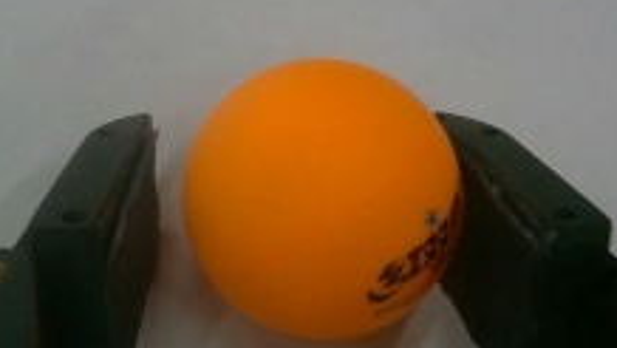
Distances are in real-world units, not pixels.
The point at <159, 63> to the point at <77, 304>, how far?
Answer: about 0.067 m
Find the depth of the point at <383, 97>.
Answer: about 0.069 m
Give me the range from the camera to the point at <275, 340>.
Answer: about 0.101 m
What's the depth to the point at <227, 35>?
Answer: about 0.127 m
